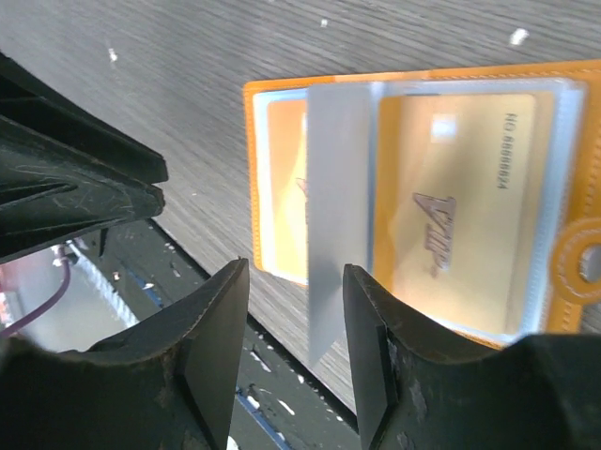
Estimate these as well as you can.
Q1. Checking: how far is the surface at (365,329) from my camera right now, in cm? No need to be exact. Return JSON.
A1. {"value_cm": 10}

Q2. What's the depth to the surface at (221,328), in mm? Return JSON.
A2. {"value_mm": 103}

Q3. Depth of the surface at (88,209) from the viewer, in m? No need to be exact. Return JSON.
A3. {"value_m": 0.17}

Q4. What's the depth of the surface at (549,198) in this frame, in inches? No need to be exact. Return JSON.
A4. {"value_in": 5}

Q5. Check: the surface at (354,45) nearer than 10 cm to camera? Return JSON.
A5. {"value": false}

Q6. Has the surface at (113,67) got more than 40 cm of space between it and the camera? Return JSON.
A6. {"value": false}

